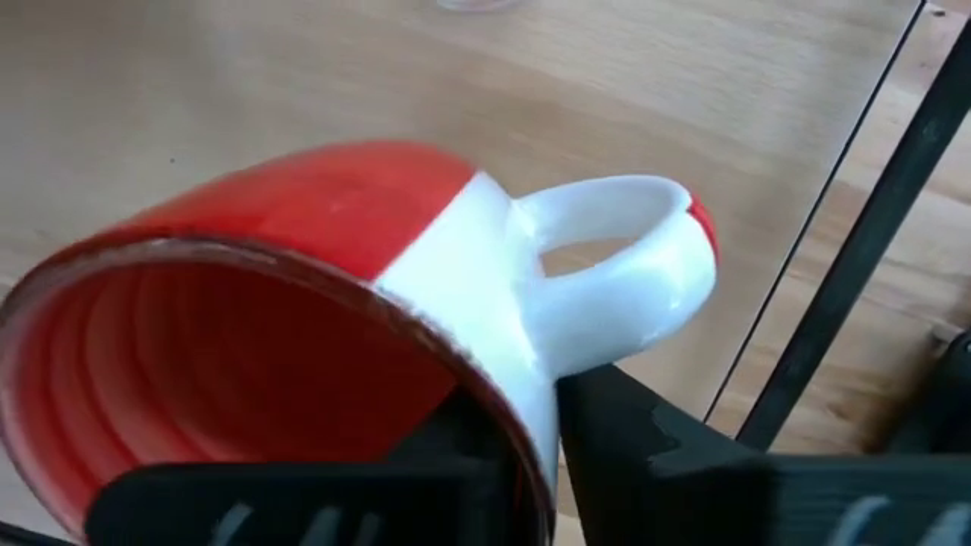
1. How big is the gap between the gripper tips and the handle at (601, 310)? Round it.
My estimate: 0.03 m.
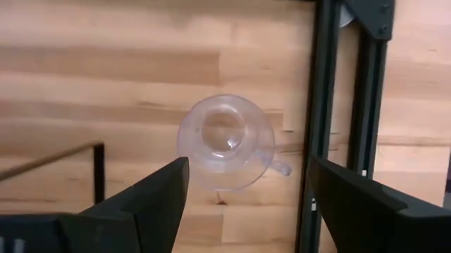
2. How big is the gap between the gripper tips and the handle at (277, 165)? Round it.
My estimate: 0.16 m.
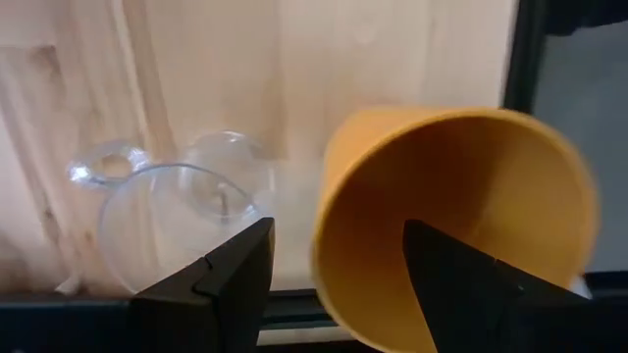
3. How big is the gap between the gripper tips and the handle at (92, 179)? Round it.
My estimate: 0.19 m.
